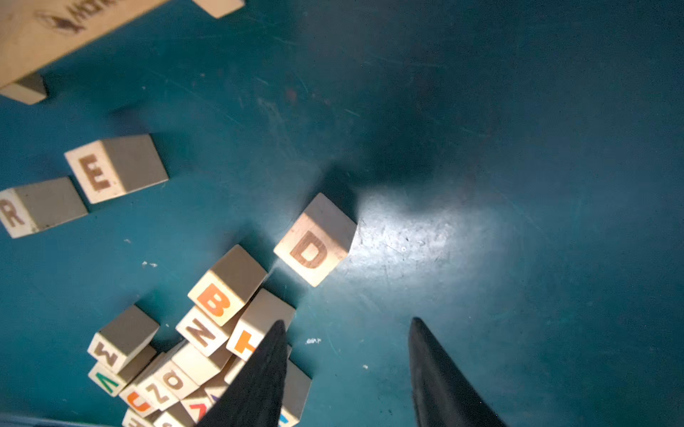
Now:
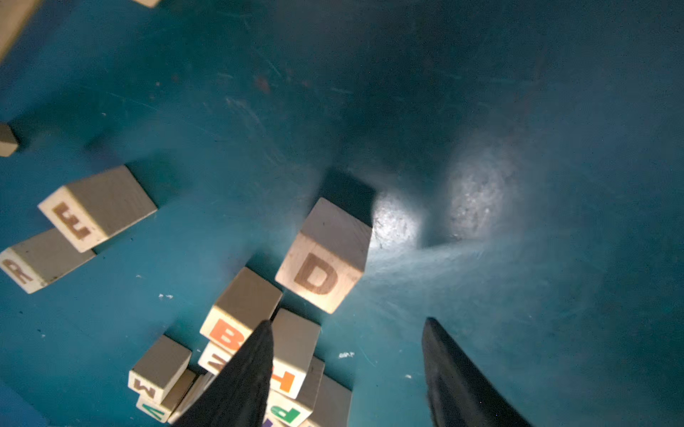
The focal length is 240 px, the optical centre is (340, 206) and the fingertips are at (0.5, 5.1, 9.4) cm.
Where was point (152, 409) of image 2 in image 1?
[106, 379]
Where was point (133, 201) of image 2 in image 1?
[151, 167]
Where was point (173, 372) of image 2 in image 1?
[140, 341]
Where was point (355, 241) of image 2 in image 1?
[344, 229]
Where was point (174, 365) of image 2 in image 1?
[141, 335]
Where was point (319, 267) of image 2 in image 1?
[314, 244]
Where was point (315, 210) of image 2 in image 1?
[315, 201]
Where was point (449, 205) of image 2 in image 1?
[419, 216]
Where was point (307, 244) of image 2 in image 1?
[307, 223]
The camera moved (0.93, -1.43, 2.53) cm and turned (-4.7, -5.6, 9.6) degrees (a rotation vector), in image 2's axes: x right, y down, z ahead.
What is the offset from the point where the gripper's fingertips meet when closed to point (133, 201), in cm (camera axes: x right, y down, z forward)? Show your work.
Same point in image 1: (151, 167)
Lens distortion: small
Without the rotation = (151, 167) rotated by (4.7, 5.6, -9.6) degrees = (179, 179)
Parallax in x = 179 - 133 = 46 px
Pixels from centre = 179 - 340 = -161 px
Depth = (focal length * move right - pixels from centre * move ahead) / parallax = (240 * 0.93 - (-161) * 2.53) / 46 = (223.2 - (-407.33)) / 46 = 630.53 / 46 = 13.7 cm
Right of the camera = (x - centre x) * depth / focal length = (133 - 340) * 13.7 / 240 = -11.8 cm
Down from the camera = (y - centre y) * depth / focal length = (201 - 206) * 13.7 / 240 = -0.3 cm
Offset = (right, down, depth) - fingertips = (-11.8, -0.3, 13.7) - (0.5, 5.1, 9.4) = (-12.3, -5.4, 4.3) cm
Between the fingers? no
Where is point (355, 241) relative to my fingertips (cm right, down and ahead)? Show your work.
Same point in image 1: (344, 229)
Lens distortion: small
Without the rotation = (344, 229) rotated by (4.7, 5.6, -9.6) degrees = (370, 206)
Parallax in y = 206 - 241 = -35 px
Pixels from centre = 206 - 206 = 0 px
Depth = (focal length * move down - pixels from centre * move ahead) / parallax = (240 * (-1.43) - 0 * 2.53) / (-35) = (-343.2 - 0) / (-35) = -343.2 / (-35) = 9.8 cm
Right of the camera = (x - centre x) * depth / focal length = (355 - 340) * 9.8 / 240 = 0.6 cm
Down from the camera = (y - centre y) * depth / focal length = (241 - 206) * 9.8 / 240 = 1.4 cm
Offset = (right, down, depth) - fingertips = (0.6, 1.4, 9.8) - (0.5, 5.1, 9.4) = (0.1, -3.7, 0.4) cm
Between the fingers? no
